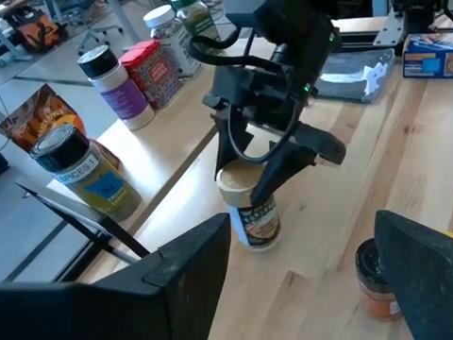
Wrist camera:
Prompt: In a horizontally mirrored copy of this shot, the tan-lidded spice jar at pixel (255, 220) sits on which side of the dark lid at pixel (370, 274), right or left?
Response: right

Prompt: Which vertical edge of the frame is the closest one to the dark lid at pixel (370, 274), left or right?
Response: right

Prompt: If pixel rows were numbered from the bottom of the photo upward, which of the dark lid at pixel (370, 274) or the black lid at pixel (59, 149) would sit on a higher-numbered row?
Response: the black lid

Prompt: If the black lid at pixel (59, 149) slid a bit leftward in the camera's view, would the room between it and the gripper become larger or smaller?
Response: larger

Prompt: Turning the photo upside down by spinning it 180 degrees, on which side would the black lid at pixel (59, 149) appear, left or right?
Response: right

